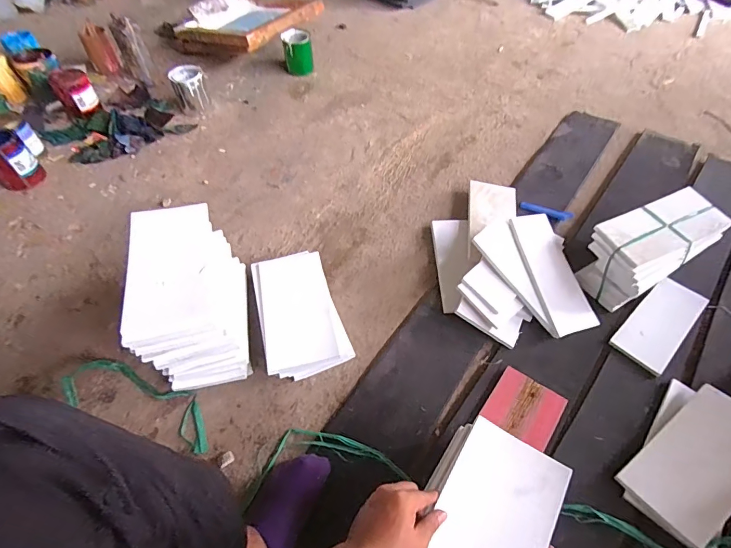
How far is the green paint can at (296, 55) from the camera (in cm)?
152.1
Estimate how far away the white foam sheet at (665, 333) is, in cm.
88.1
